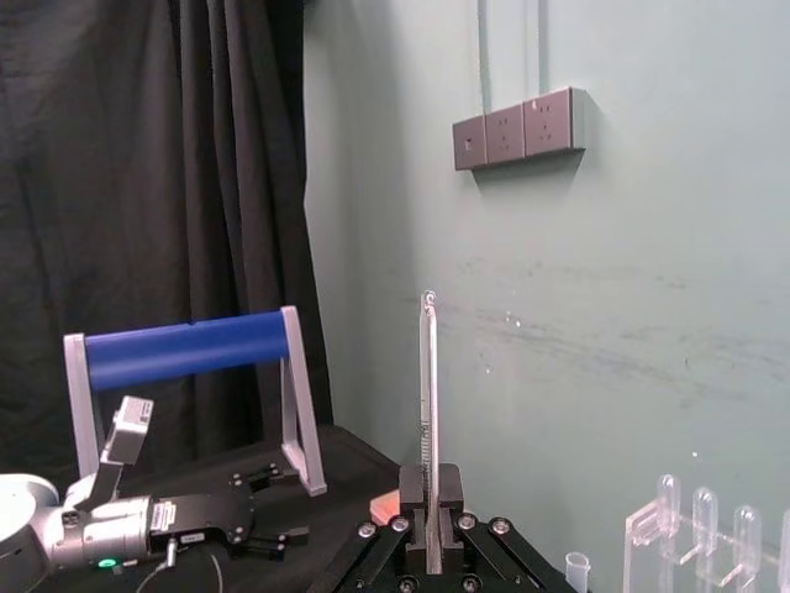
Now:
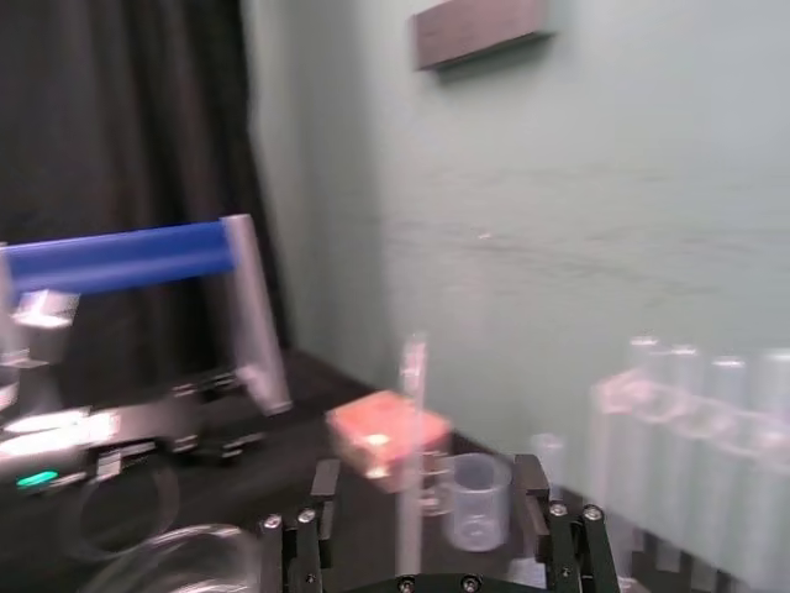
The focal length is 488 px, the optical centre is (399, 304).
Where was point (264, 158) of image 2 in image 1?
[310, 235]
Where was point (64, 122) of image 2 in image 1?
[136, 207]
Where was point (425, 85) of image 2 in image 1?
[463, 183]
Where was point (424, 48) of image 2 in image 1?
[461, 152]
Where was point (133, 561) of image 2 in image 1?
out of view
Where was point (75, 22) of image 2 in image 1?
[155, 124]
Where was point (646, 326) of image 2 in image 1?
[680, 427]
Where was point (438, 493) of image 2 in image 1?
out of view
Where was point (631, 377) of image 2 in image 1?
[658, 508]
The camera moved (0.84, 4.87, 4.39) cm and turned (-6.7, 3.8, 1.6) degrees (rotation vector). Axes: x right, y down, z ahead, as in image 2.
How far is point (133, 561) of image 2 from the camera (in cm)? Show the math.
Same point in image 1: out of view, so can't triangulate
Depth ≈ 28.7 cm
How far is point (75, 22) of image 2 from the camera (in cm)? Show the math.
Same point in image 1: (155, 124)
Lens distortion: small
Without the rotation = (155, 124) rotated by (6.7, -3.8, -1.6) degrees = (92, 56)
Shift in y = 56 - 22 = 34 px
Pixels from centre = 56 - 304 = -248 px
Depth = (focal length × move down - pixels from centre × move ahead) / shift = (488 × 4.87 - (-248) × 4.39) / 34 = (2376.56 - (-1088.72)) / 34 = 3465.28 / 34 = 101.9 cm
